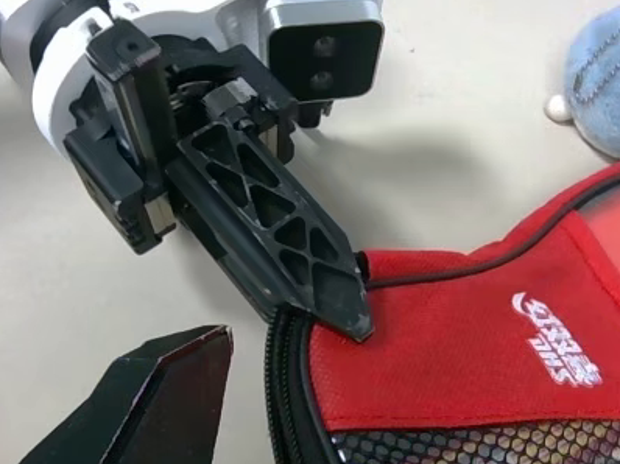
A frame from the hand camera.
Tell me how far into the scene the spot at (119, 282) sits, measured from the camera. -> 23.5 cm.
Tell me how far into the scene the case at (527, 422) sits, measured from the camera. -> 14.0 cm.
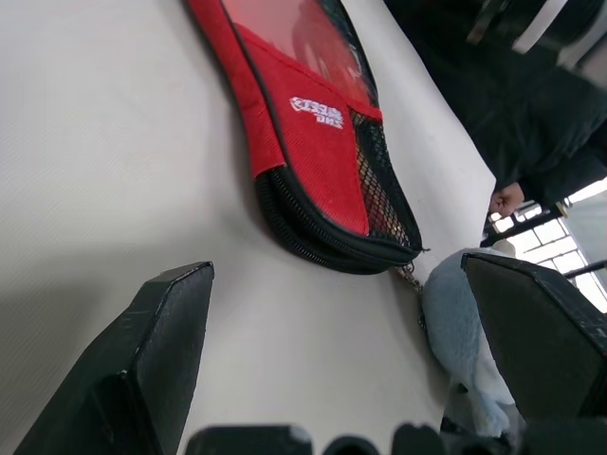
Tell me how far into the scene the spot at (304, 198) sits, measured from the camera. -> 16.6 cm.
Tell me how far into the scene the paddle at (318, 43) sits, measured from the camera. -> 27.0 cm.
